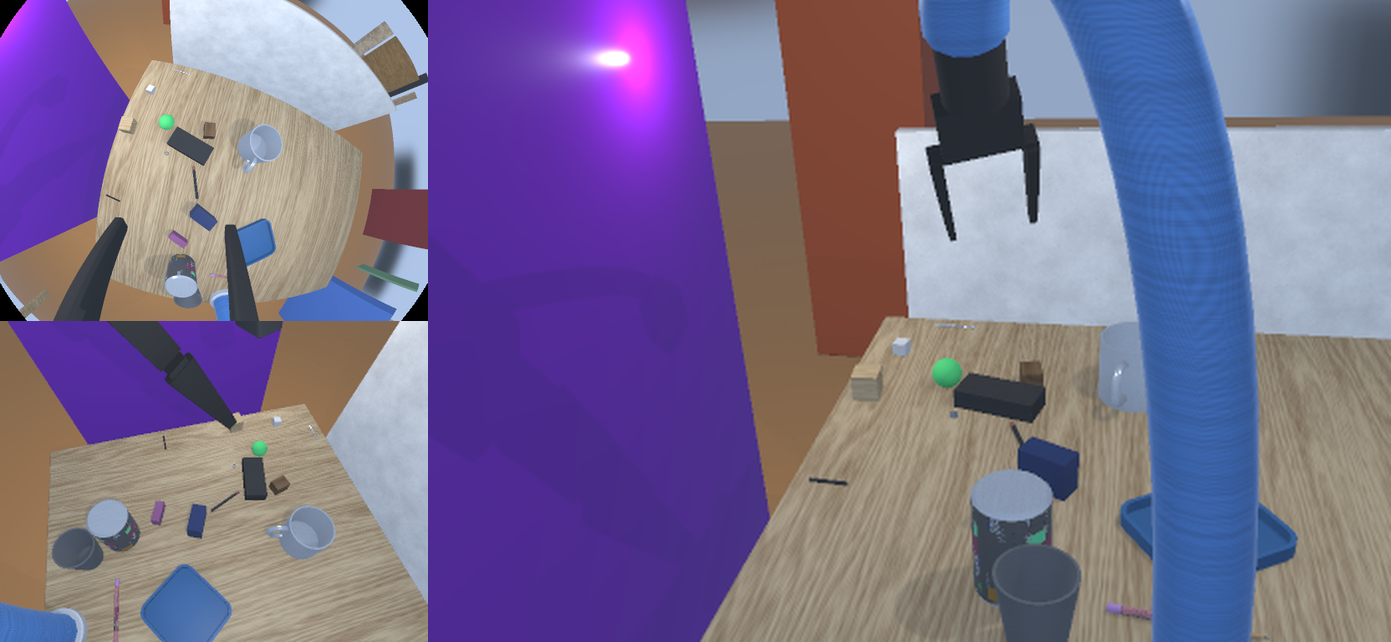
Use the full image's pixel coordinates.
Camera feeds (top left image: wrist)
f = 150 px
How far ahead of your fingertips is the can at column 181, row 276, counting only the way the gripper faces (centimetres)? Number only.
5.0

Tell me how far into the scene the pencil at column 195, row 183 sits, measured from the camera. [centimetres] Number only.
37.8

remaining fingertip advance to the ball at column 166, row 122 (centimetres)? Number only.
28.5

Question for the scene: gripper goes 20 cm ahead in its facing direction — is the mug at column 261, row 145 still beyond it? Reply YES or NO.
YES.

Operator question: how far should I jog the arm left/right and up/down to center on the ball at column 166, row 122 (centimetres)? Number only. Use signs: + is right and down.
[-7.8, -1.3]

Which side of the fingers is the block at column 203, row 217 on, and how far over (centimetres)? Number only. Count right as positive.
0.9

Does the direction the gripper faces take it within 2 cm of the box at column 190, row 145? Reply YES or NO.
NO.

